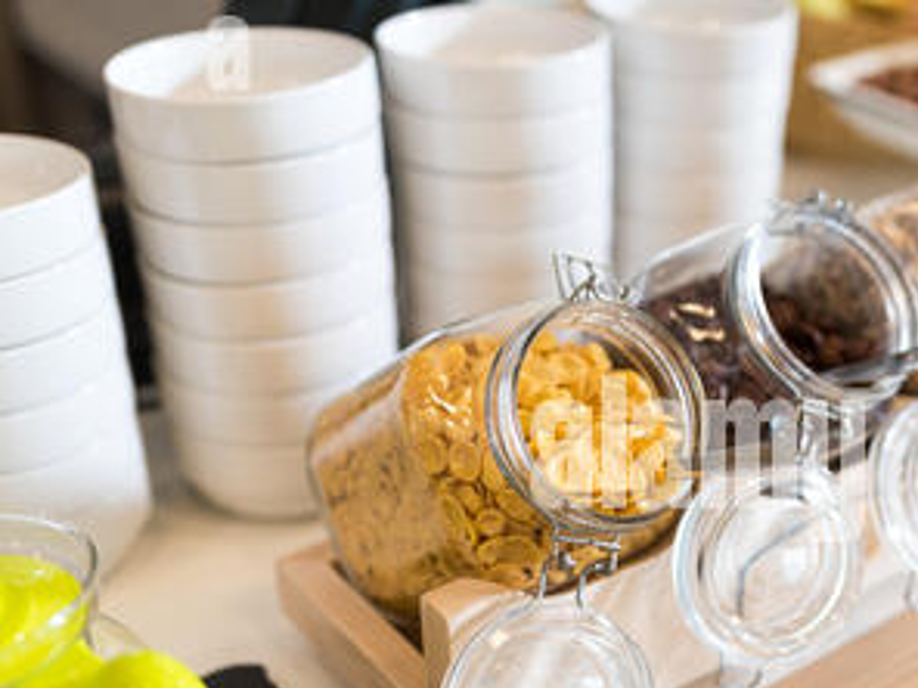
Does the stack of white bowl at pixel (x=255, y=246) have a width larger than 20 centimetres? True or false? False
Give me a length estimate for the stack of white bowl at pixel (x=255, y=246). 24.3 centimetres
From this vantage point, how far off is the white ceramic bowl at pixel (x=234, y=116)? 94.4 centimetres
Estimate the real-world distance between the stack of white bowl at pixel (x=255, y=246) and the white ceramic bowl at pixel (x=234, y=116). 6.9 centimetres
